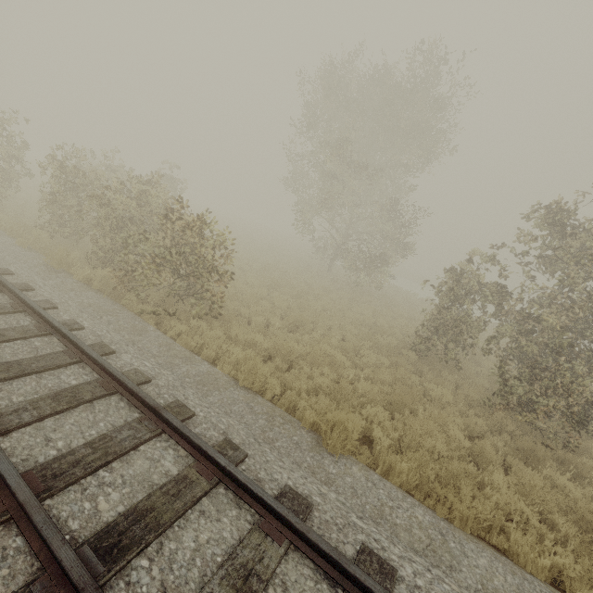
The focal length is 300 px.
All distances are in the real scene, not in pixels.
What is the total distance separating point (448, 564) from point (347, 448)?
1.79 m

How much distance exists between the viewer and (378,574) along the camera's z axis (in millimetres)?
3031

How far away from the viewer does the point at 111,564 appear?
2488 mm

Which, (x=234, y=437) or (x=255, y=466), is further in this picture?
(x=234, y=437)

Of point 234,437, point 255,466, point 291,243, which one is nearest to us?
point 255,466

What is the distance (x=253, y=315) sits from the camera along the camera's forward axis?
10.4 m

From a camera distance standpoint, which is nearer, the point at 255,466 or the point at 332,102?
the point at 255,466

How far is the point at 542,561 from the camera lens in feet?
13.5

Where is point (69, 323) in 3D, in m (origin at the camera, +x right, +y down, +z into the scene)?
(-4.37, 0.53, 5.70)

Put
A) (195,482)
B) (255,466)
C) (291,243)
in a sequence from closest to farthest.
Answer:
(195,482) → (255,466) → (291,243)

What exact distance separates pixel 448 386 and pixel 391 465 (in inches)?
214

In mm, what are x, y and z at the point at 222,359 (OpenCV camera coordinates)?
(-1714, 1477, 6898)

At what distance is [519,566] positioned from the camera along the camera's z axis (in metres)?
4.09

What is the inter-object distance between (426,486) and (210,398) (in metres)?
4.10

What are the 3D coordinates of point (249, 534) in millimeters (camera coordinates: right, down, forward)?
(-480, 2436, 3039)

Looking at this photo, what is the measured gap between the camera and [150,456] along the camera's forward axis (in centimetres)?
361

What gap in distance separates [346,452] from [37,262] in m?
9.77

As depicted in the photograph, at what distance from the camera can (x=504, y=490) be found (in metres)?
5.36

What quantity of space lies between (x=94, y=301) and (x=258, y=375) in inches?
184

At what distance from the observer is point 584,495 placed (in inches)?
242

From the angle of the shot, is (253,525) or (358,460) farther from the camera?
(358,460)

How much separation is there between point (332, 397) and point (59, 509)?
16.7 ft

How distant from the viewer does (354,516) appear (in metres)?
3.69
